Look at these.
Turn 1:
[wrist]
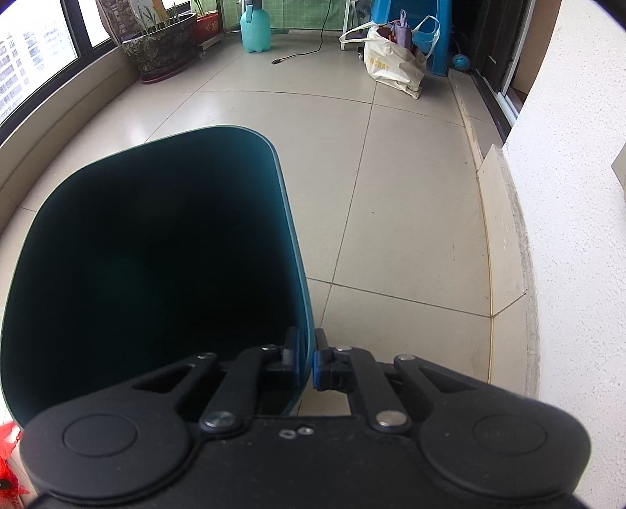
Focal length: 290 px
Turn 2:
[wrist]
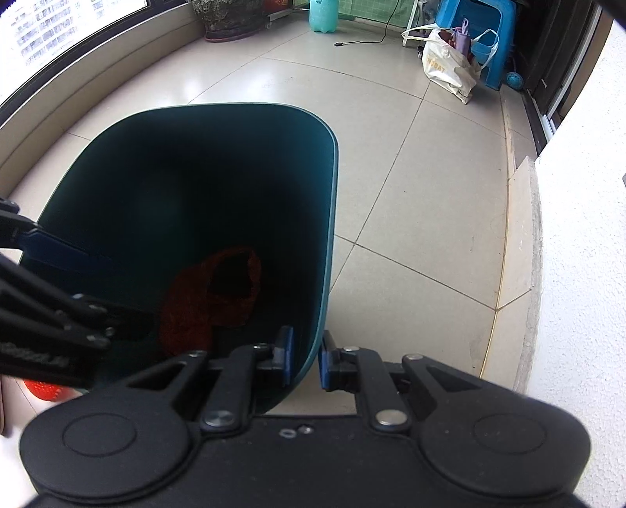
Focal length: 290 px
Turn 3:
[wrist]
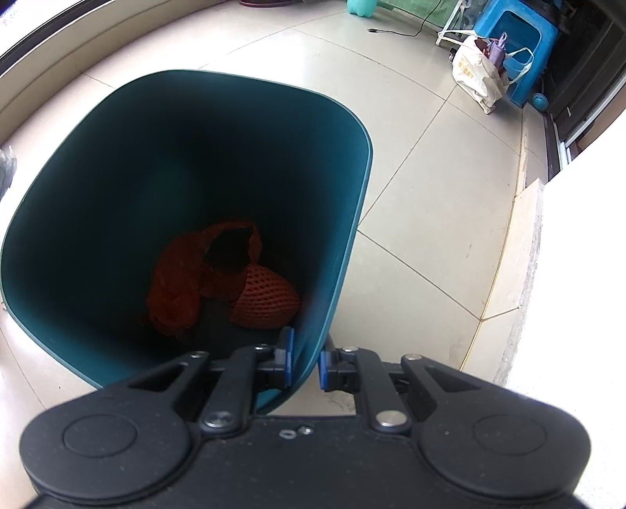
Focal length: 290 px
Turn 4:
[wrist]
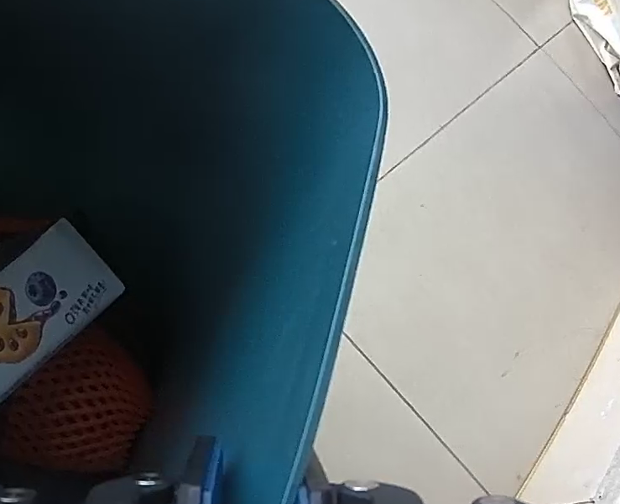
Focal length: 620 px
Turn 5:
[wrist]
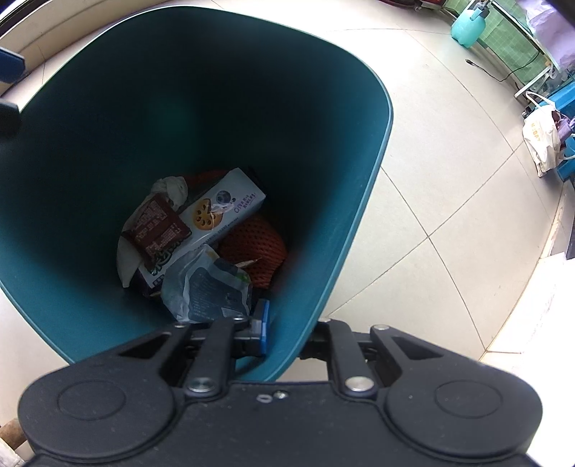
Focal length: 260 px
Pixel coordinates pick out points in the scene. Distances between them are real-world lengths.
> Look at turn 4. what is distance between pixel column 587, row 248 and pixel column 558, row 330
12 centimetres
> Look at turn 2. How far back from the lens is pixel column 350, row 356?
9 centimetres
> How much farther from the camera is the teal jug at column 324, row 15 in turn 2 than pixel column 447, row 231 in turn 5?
39 centimetres
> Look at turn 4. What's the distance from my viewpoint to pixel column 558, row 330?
55 centimetres
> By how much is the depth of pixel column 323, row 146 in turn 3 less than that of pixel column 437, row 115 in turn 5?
31 centimetres
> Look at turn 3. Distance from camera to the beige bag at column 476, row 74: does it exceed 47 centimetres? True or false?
true
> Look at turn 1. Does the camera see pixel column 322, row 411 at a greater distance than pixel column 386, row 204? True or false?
false
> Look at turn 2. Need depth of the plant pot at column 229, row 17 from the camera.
76 centimetres
